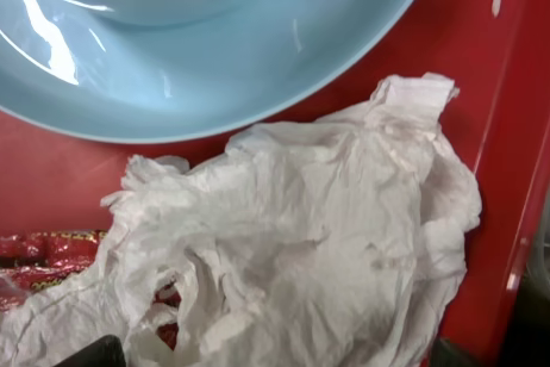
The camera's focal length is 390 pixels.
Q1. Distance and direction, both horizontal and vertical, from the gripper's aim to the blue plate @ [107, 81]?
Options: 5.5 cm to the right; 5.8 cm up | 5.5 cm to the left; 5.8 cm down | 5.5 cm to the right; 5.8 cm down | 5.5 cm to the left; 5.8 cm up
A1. 5.5 cm to the left; 5.8 cm up

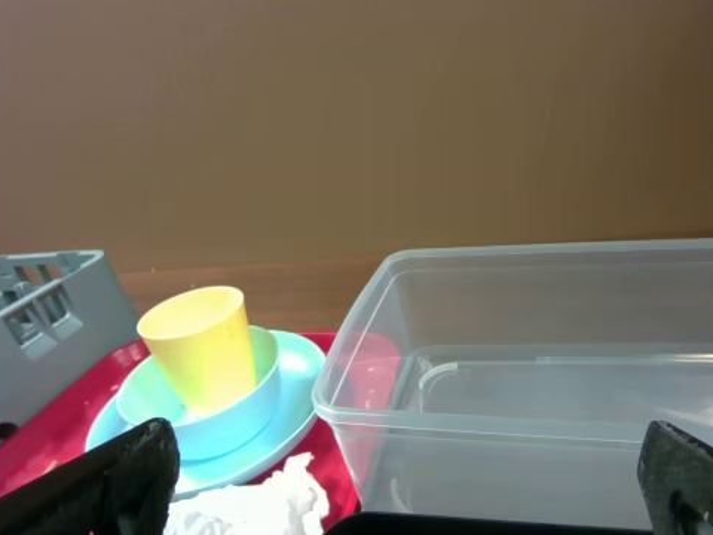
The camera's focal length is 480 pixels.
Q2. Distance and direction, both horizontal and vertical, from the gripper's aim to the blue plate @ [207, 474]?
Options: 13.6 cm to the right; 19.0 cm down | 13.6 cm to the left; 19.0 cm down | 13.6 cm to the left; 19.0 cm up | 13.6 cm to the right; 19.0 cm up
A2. 13.6 cm to the left; 19.0 cm down

